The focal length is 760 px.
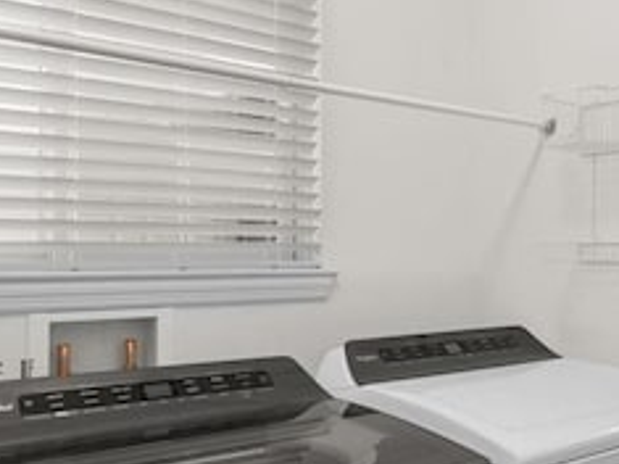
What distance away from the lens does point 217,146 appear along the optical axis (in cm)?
190

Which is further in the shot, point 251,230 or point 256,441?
point 251,230

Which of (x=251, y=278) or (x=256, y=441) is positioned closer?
(x=256, y=441)

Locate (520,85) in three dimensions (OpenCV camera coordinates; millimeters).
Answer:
(626, -431, 2171)

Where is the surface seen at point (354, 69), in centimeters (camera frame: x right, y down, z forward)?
(14, -44, 211)

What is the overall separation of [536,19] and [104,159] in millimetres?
1220

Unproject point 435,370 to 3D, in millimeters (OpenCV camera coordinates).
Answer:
(304, 324, 1758)

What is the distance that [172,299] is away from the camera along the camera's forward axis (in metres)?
1.80

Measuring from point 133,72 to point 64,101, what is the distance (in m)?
0.16

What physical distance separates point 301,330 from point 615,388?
31.4 inches

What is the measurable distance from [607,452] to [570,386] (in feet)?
1.03

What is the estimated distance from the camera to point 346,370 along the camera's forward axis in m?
1.69

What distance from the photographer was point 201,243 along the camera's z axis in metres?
1.88

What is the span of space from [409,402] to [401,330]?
679 millimetres

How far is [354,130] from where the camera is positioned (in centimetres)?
209

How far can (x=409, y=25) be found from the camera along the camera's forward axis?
2.22 meters

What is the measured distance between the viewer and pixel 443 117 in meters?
2.25

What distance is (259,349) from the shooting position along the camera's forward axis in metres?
1.92

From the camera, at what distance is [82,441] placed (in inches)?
51.7

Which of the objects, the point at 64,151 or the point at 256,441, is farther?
the point at 64,151

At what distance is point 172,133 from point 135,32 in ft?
0.75
